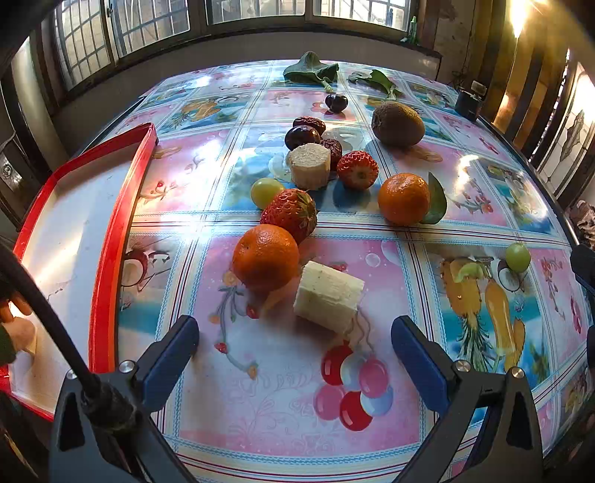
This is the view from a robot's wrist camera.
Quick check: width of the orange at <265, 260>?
3.2 centimetres
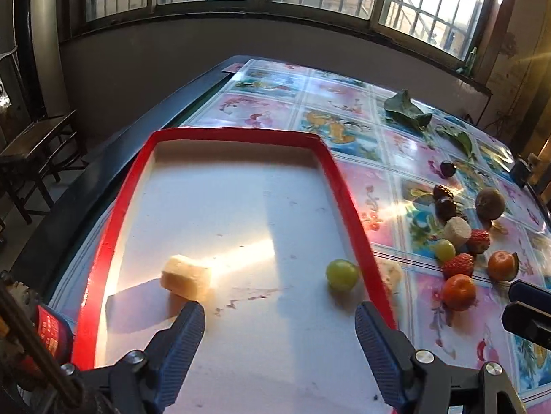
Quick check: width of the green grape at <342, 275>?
2.4 centimetres
